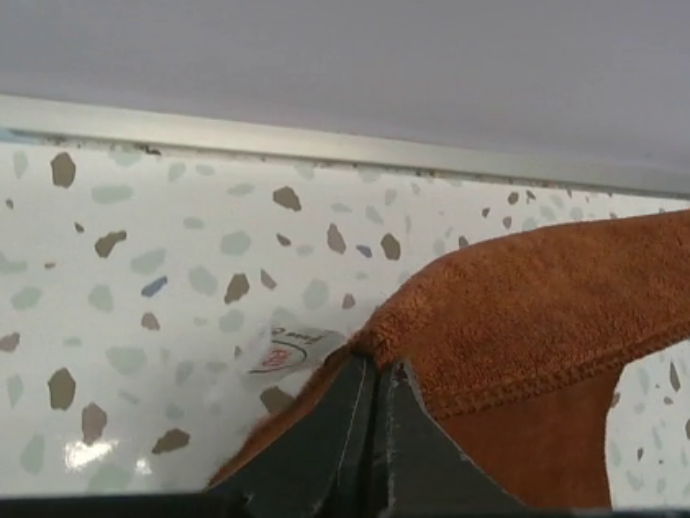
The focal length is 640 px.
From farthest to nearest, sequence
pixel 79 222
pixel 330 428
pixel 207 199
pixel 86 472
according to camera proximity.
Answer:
pixel 207 199 > pixel 79 222 > pixel 86 472 > pixel 330 428

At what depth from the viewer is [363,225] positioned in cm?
43.5

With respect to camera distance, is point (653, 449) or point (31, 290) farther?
point (653, 449)

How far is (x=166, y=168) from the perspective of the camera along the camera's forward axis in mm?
392

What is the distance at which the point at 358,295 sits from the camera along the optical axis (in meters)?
0.418

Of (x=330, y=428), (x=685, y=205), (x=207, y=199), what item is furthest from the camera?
(x=685, y=205)

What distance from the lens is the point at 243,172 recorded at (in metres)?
0.411

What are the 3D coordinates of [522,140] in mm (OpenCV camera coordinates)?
(145, -97, 510)

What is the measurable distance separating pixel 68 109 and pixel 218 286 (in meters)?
0.132

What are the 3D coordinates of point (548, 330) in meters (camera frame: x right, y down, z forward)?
(0.061, 0.021, 0.187)

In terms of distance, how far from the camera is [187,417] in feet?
1.169

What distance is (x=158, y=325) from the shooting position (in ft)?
1.196

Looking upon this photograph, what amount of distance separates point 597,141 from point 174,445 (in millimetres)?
411

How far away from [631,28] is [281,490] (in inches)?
15.34

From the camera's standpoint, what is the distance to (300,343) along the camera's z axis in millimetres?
394

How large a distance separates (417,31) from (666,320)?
0.228 m

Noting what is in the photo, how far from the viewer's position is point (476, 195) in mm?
482

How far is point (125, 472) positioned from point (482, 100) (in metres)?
0.325

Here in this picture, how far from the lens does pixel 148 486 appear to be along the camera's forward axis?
1.112 feet

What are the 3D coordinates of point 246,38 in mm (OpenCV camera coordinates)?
(-53, -121, 357)

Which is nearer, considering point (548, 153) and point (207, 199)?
point (207, 199)

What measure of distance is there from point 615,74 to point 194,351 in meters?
0.331
